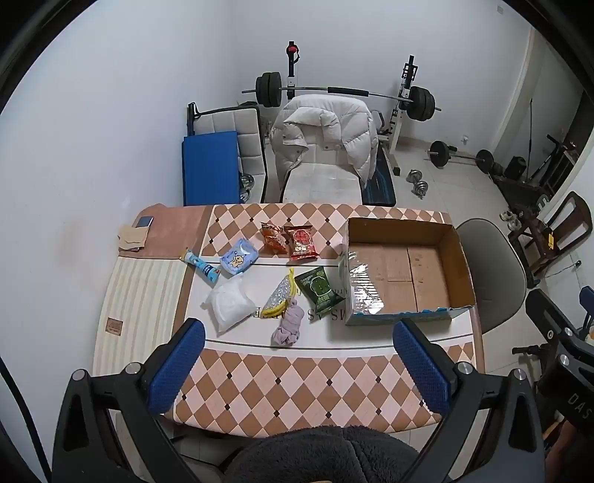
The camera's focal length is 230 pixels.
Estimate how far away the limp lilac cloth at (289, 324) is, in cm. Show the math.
True size: about 10.6 cm
Endpoints: (281, 346), (298, 305)
Apparent size = sqrt((298 - 281)^2 + (346 - 305)^2) = 44 px
Depth = focal length * true size / apparent size = 230 * 10.6 / 44 = 55.4 cm
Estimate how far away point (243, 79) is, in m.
1.549
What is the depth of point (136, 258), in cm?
61.5
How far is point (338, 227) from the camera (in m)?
0.673
